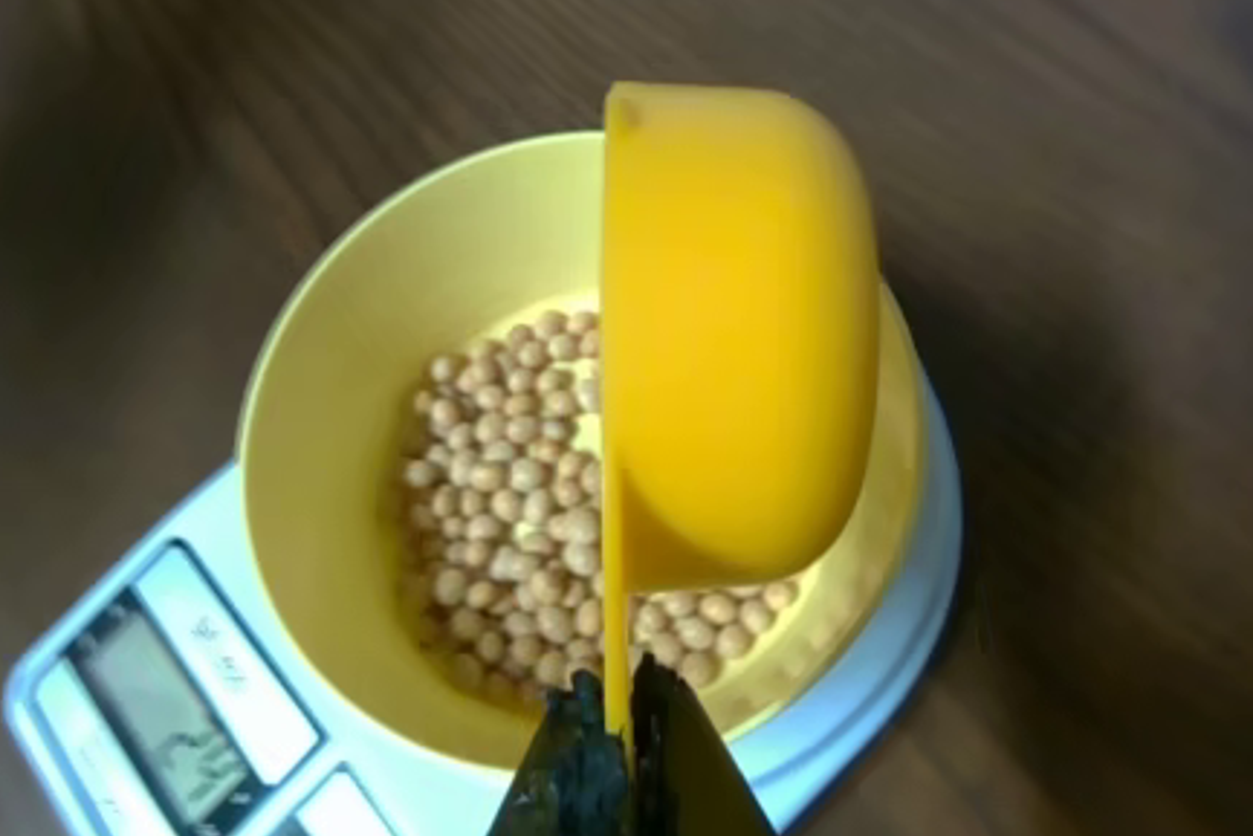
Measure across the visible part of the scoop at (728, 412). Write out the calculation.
Physical size ≈ 2.9 cm
Edge pixels: (603, 412), (872, 412)
Apparent size = 872 - 603 = 269 px
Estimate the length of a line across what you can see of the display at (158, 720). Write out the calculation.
Physical size ≈ 2.0 cm
Edge pixels: (130, 739), (197, 694)
Apparent size = sqrt((197 - 130)^2 + (739 - 694)^2) = 81 px
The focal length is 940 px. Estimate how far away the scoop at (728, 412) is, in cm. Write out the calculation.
Depth = focal length * physical size / apparent size = 940 * 2.9 / 269 = 10.1 cm
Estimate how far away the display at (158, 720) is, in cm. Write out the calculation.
Depth = focal length * physical size / apparent size = 940 * 2.0 / 81 = 23.2 cm
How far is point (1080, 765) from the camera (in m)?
0.202
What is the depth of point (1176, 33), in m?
0.273
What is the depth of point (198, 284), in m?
0.291
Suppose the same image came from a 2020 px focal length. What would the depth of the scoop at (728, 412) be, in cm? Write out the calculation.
Depth = focal length * physical size / apparent size = 2020 * 2.9 / 269 = 21.8 cm
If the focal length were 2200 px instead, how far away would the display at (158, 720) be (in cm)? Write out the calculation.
Depth = focal length * physical size / apparent size = 2200 * 2.0 / 81 = 54.3 cm
